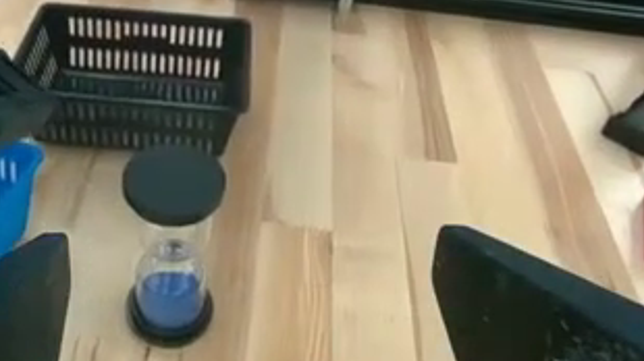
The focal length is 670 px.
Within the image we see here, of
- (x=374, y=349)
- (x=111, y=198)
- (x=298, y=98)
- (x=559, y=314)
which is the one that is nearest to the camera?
(x=559, y=314)

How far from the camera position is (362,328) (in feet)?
1.232

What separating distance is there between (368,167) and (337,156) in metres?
0.022

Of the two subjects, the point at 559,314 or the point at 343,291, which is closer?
the point at 559,314

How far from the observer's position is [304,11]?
61.6 centimetres

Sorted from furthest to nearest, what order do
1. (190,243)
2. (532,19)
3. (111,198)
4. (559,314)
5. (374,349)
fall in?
(532,19) > (111,198) > (374,349) > (190,243) > (559,314)

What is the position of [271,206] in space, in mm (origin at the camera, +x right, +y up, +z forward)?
(-34, -16, 429)

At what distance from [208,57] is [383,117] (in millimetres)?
138

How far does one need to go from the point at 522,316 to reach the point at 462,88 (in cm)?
48.8

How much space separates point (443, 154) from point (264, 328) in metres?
0.200

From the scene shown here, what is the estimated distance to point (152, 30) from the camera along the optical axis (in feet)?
1.572

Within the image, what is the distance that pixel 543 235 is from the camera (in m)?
0.454

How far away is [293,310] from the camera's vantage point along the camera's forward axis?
1.232ft

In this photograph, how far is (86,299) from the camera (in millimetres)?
352

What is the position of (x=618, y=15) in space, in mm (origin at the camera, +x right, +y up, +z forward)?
(265, 152, 661)

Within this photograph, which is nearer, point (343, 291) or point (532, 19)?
point (343, 291)

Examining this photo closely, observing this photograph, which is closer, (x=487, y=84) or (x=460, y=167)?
(x=460, y=167)

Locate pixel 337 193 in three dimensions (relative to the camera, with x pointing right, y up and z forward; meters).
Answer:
(0.008, -0.008, 0.448)

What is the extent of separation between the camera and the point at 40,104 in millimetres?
248

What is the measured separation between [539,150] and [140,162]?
323 mm

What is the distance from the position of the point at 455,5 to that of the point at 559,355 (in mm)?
601

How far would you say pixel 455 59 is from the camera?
0.593 metres

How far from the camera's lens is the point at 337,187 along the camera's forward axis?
1.486 feet
